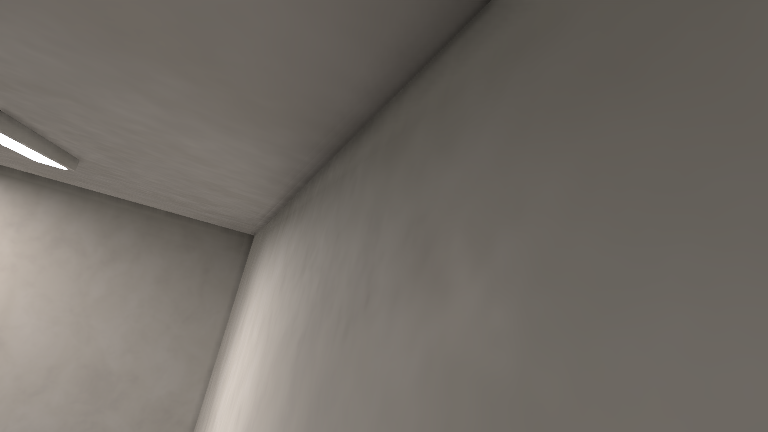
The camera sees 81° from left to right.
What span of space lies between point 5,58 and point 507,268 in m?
0.839

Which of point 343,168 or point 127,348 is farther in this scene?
point 127,348

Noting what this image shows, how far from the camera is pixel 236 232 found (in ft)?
11.571

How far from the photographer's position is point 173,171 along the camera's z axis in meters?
1.362

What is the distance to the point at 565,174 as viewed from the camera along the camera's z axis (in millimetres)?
168

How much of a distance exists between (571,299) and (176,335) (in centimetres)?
366.5

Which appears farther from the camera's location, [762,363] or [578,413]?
[578,413]

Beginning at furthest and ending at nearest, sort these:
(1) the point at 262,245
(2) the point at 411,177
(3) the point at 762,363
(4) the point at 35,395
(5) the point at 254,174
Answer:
(4) the point at 35,395
(1) the point at 262,245
(5) the point at 254,174
(2) the point at 411,177
(3) the point at 762,363

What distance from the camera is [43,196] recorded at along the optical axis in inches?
123.74

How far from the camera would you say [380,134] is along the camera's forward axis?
475 millimetres

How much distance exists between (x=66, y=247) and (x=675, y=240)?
3822 millimetres

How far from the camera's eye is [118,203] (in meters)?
3.286

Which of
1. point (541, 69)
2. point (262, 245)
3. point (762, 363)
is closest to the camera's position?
point (762, 363)

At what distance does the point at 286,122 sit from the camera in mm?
638

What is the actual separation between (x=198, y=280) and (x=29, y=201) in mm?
1237

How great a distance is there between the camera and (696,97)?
0.125m

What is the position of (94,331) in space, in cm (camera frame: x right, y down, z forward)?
(-203.8, 81.3, 317.1)

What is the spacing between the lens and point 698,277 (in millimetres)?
109

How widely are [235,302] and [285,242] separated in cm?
226.6

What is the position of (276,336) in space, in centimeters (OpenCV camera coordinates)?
(-18.0, 20.2, 75.5)

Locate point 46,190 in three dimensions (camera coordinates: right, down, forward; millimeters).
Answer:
(-2361, -178, 3152)

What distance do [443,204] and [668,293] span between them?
0.158m
